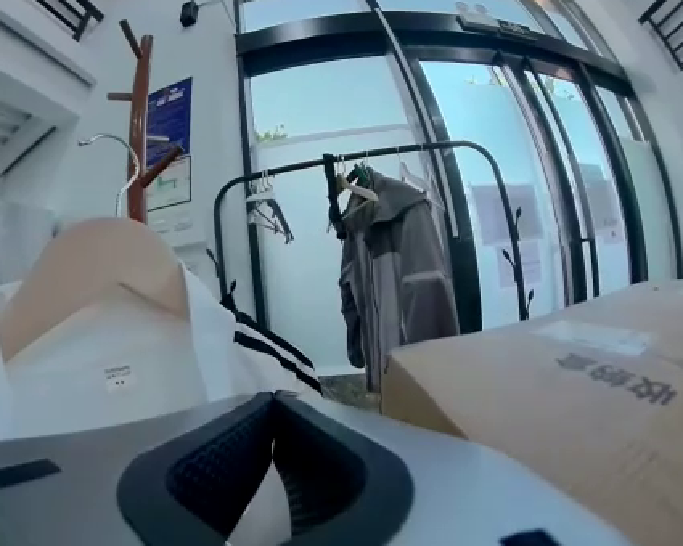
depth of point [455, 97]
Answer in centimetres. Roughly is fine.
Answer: Close to 126 centimetres.
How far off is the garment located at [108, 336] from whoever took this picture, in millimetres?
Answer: That's 102 millimetres.
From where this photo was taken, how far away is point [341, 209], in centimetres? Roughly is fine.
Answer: Point [341, 209] sits about 84 centimetres away.
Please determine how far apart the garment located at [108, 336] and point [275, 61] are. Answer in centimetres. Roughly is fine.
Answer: They're about 177 centimetres apart.
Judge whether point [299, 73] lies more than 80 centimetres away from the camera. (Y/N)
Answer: Y.
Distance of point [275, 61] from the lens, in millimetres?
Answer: Close to 1197 millimetres.
